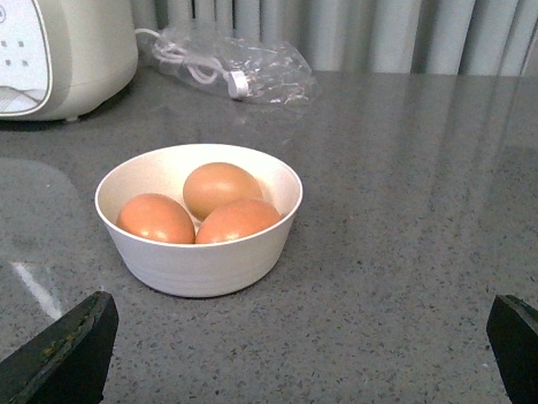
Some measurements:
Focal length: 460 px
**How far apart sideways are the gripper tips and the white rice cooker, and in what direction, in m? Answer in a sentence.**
It's 0.217 meters left.

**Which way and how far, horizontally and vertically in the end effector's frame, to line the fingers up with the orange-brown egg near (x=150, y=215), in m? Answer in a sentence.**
Shift 0.066 meters left and 0.060 meters down.

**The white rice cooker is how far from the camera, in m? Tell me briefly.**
Roughly 0.384 meters.

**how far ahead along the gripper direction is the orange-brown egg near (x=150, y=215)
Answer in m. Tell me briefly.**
Approximately 0.135 meters.

